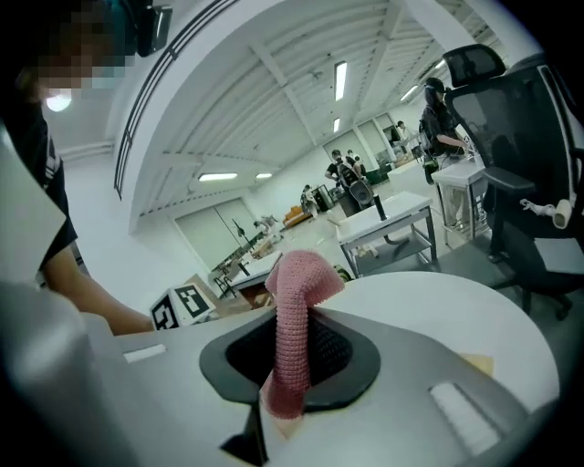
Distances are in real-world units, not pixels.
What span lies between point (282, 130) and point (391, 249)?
11.586 ft

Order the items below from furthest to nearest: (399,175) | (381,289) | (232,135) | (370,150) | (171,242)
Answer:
(370,150) > (171,242) > (399,175) > (232,135) > (381,289)

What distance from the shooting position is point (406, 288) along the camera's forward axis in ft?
0.655

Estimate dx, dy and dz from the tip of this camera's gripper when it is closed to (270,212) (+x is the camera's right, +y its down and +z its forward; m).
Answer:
(-0.796, -1.072, 5.251)

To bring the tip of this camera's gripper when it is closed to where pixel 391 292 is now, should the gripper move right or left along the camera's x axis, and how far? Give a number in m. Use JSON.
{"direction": "right", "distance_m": 0.195}

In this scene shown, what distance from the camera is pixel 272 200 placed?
17.355 feet

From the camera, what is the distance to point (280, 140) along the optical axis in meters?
3.337

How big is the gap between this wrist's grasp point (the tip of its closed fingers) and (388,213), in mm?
1047

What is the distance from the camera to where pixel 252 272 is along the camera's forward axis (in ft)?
4.658

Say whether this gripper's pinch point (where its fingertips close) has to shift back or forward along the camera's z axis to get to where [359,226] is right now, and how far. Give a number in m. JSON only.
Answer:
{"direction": "forward", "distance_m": 0.839}

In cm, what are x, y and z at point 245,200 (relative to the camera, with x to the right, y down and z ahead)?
(-184.8, -152.0, 530.8)

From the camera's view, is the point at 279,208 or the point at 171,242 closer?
the point at 171,242

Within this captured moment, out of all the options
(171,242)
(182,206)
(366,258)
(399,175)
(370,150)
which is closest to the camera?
(366,258)

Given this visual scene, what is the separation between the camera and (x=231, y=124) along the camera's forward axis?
1864 mm

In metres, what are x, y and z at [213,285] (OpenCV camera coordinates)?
(-2.233, 1.397, 3.599)

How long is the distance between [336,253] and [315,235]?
52.89 inches

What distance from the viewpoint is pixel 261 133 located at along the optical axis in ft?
8.676

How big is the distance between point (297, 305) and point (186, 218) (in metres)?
4.630

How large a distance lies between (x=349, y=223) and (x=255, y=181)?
5097 mm

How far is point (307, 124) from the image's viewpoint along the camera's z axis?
3001 mm

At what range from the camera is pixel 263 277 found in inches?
52.27

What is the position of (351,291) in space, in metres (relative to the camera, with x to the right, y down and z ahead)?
(0.134, 0.118, 0.279)

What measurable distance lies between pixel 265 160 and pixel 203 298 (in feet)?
15.402

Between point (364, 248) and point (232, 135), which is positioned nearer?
point (364, 248)

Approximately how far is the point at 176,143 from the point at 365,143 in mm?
5955

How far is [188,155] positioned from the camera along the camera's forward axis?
1924 millimetres

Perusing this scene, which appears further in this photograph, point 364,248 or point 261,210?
point 261,210
